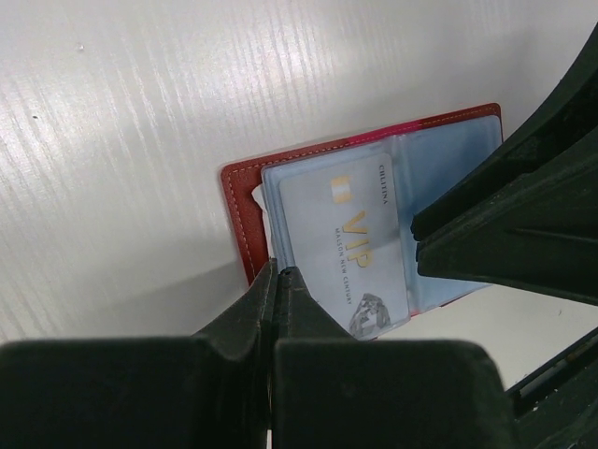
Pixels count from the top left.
Of the point at column 283, row 314 and the point at column 192, row 25, the one farther from the camera is the point at column 192, row 25.
Of the point at column 305, row 227 and the point at column 532, row 100, the one farther from the camera is the point at column 532, row 100.
The point at column 465, row 234 is at a depth of 14 cm.
The distance separating the point at column 170, row 92 and the point at column 465, row 234 is roughly 12 cm.
